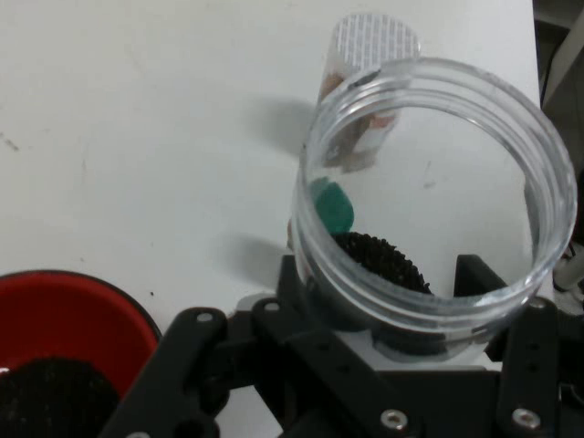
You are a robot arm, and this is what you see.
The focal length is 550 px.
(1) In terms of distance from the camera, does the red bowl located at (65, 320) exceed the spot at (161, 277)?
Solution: nope
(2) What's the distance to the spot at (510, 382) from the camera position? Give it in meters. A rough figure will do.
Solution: 0.11 meters
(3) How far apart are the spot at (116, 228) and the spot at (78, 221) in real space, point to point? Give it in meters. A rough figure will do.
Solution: 0.03 meters
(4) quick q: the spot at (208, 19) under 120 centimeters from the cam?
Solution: yep
